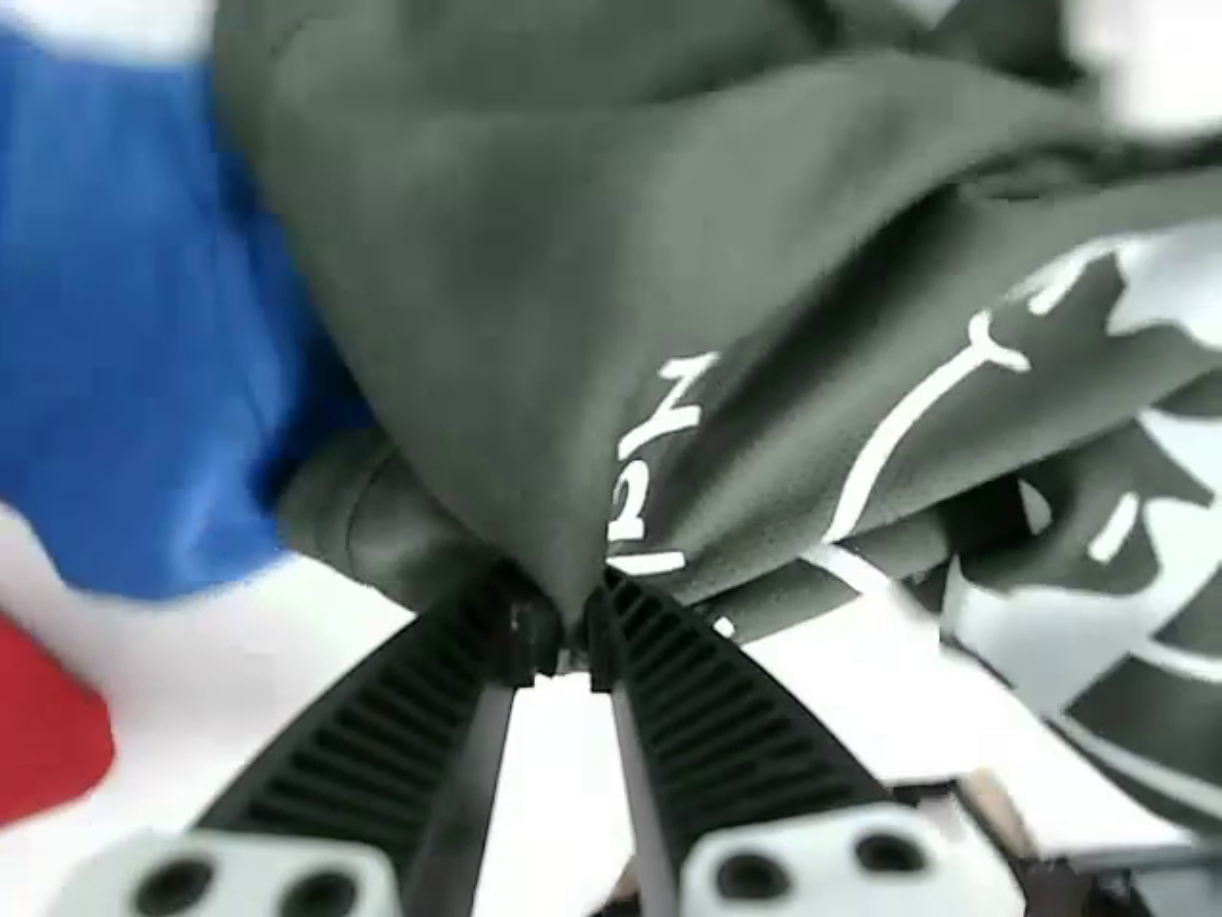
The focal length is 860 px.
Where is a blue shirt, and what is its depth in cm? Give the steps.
Position in the image: (115, 323)
Opposite edges: (183, 65), (183, 595)
Span in pixels = 595 - 65 = 530 px
Actual span: about 8.1 cm
Depth = focal length * actual span / span in pixels = 860 * 8.1 / 530 = 13.1 cm
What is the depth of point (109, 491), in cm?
13.5
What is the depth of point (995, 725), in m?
0.23
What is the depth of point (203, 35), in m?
0.13
